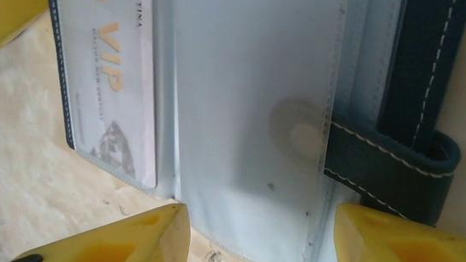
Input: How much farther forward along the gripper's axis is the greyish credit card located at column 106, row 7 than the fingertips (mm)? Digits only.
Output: 54
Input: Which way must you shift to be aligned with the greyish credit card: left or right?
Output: left
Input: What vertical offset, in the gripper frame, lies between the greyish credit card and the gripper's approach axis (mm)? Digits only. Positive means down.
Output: -48
